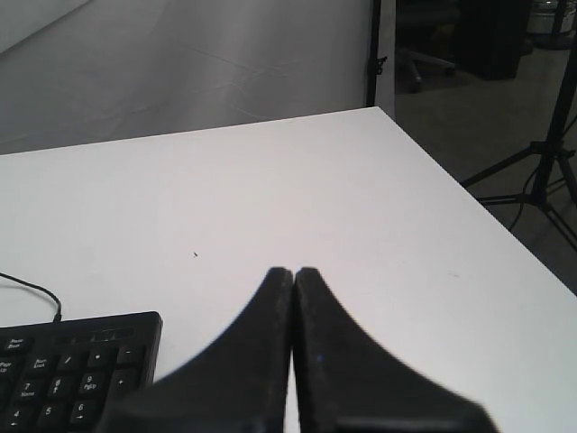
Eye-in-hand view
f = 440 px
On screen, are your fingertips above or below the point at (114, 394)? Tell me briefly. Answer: In the image, the fingertips are above the point at (114, 394).
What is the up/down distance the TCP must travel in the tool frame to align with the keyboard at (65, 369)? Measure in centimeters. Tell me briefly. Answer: It's 13.2 cm down.
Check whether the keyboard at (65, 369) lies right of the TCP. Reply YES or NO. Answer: NO.
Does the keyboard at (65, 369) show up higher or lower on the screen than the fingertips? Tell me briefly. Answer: In the image, the keyboard at (65, 369) appears lower than the fingertips.
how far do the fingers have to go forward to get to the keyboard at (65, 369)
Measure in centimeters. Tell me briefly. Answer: Roughly 13.5 cm ahead of the tips.
